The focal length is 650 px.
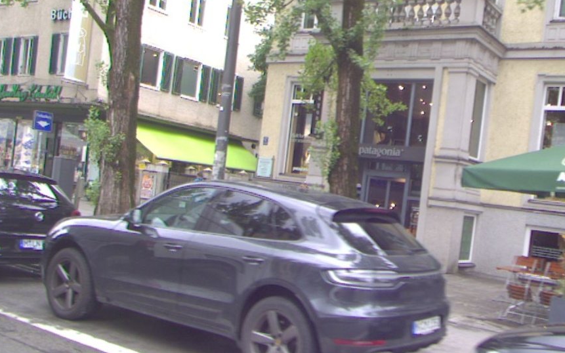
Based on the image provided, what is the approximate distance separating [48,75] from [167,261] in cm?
2518

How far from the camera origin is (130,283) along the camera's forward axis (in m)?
6.46

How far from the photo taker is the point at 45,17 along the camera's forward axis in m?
29.9

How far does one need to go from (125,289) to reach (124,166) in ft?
29.5

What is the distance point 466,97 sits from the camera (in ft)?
49.0

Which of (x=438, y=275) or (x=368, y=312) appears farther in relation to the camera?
(x=438, y=275)

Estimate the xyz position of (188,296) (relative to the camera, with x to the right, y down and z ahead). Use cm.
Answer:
(-83, 104, 596)

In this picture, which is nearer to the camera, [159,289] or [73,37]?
[159,289]

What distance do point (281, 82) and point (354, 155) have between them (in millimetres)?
10327

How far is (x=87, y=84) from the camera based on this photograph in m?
27.6

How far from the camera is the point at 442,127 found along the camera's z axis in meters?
15.3

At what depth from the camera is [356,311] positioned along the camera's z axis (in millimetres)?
4948

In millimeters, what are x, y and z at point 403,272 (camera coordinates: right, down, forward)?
(1007, 765, 5253)

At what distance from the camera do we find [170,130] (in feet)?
94.2

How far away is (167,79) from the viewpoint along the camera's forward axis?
1158 inches

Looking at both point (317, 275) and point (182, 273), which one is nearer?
point (317, 275)

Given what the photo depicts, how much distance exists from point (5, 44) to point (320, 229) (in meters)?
30.9

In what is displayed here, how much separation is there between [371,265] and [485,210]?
1165 cm

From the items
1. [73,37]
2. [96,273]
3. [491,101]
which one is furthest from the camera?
[73,37]

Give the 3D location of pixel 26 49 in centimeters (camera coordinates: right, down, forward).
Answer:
(-1120, -538, 3151)

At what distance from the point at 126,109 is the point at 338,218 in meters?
10.7

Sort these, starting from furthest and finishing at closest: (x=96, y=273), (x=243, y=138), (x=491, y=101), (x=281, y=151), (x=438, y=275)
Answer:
(x=243, y=138), (x=281, y=151), (x=491, y=101), (x=96, y=273), (x=438, y=275)

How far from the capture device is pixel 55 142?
1162 inches
